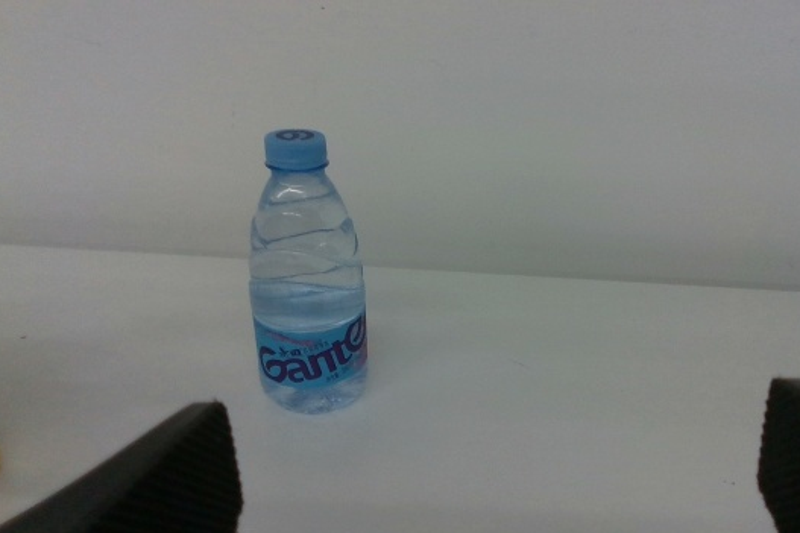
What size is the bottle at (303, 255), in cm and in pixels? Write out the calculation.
Real size ≈ 17.1 cm
Endpoints: (291, 129), (319, 411)
Size in the image = sqrt((319 - 291)^2 + (411 - 129)^2) = 283 px
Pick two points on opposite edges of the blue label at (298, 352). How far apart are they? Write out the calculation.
Real size ≈ 6.5 cm
Endpoints: (259, 355), (366, 349)
Size in the image = sqrt((366 - 259)^2 + (355 - 349)^2) = 107 px
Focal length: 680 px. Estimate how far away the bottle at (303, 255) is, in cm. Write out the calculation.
Depth = focal length * real size / size in the image = 680 * 17.1 / 283 = 41.1 cm
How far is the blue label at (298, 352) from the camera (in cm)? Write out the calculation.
Depth = focal length * real size / size in the image = 680 * 6.5 / 107 = 41.3 cm
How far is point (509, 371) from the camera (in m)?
0.480
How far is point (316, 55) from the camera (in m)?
0.579
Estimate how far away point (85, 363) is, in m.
0.458
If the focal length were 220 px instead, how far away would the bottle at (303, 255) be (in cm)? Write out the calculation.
Depth = focal length * real size / size in the image = 220 * 17.1 / 283 = 13.3 cm
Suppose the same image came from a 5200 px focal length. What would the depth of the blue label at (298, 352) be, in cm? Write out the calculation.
Depth = focal length * real size / size in the image = 5200 * 6.5 / 107 = 315.9 cm
